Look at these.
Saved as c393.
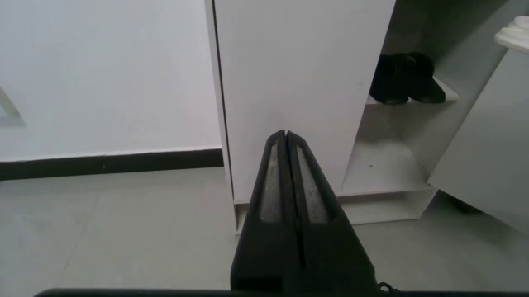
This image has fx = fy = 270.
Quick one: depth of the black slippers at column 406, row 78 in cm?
50.0
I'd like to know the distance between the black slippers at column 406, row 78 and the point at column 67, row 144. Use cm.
76.9
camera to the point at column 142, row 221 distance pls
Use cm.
62.7
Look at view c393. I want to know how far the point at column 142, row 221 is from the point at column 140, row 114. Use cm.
24.7
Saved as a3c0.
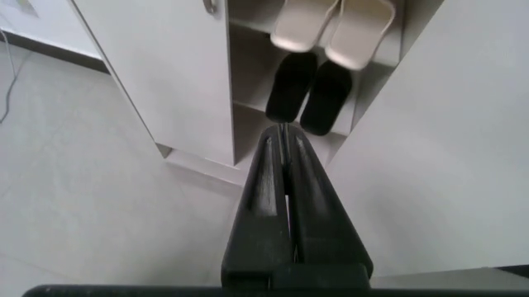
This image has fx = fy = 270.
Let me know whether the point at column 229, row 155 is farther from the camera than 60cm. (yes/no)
yes
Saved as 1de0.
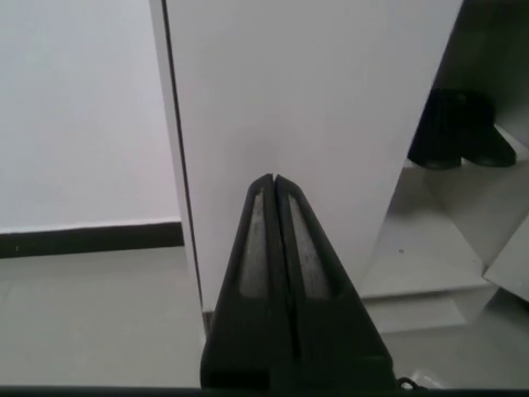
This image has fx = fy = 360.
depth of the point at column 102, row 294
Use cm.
60.5
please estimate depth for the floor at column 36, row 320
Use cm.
56.5
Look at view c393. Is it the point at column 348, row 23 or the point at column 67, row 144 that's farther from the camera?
point at column 67, row 144
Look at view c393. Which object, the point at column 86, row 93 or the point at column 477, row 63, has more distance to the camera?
point at column 86, row 93
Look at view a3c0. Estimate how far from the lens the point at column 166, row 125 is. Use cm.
77.8
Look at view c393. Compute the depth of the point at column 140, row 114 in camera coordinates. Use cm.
62.8
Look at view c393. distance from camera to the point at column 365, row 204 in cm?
64.4
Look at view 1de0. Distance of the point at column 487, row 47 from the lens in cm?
51.5
